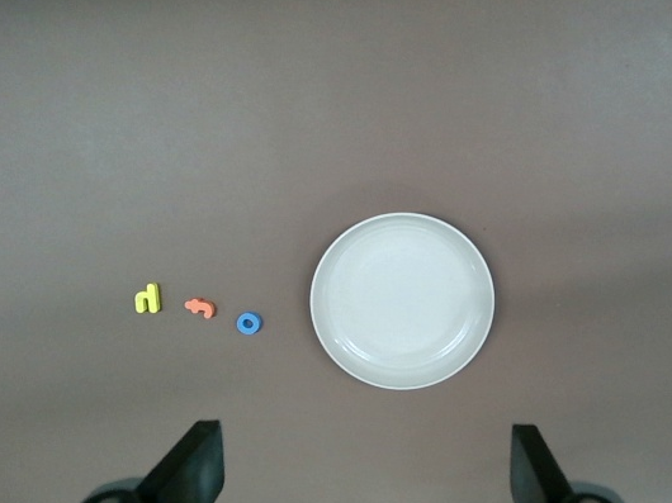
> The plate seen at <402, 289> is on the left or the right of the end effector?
The answer is right.
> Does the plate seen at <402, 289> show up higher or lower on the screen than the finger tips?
The plate seen at <402, 289> is higher in the camera image.
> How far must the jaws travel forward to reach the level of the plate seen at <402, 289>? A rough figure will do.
38 centimeters from the fingertips.
